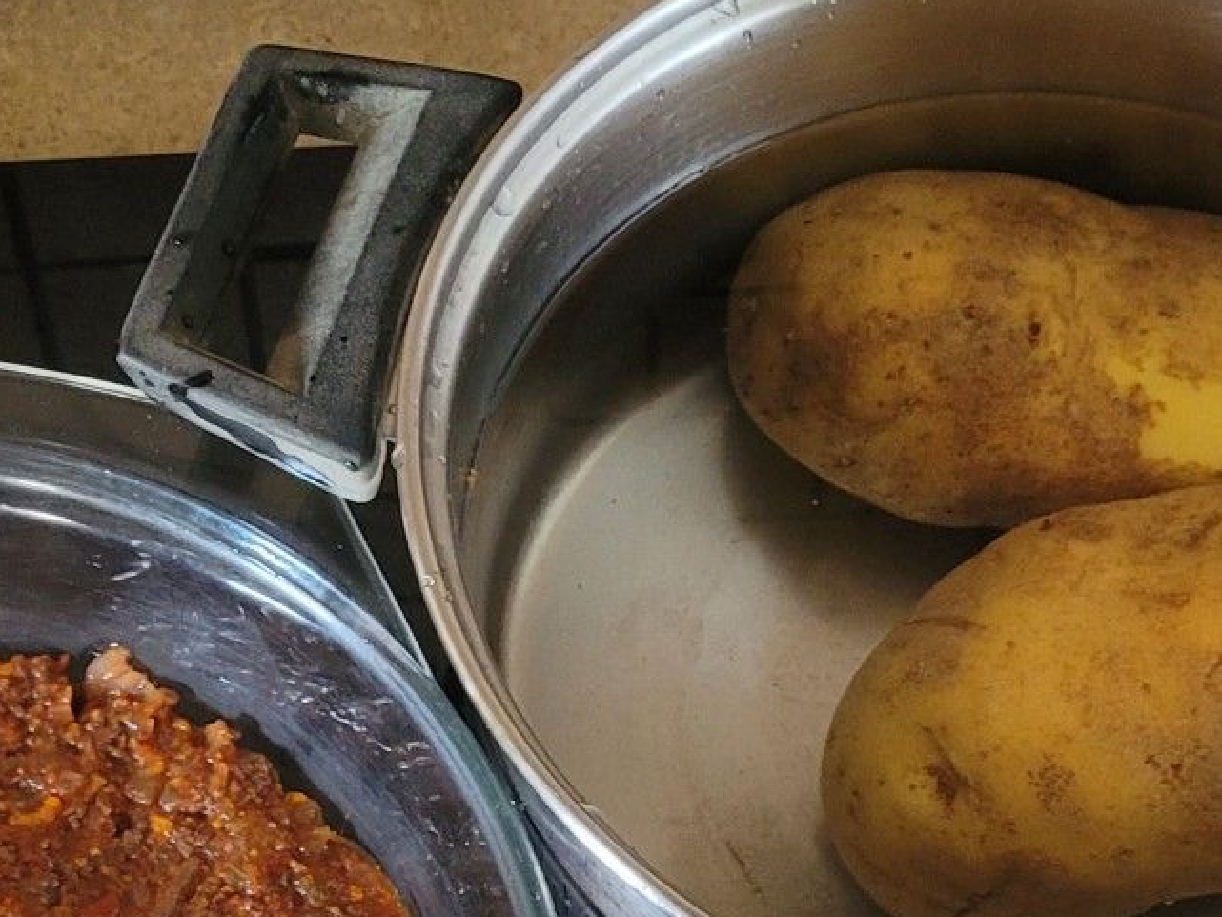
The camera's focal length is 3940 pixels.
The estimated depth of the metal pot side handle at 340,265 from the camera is 24.6 in.
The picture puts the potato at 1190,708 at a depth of 24.7 in.
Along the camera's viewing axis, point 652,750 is 26.9 in out.
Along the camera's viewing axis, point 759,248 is 26.9 in out.
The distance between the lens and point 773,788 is 26.9 in.
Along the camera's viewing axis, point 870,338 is 26.3 in out.
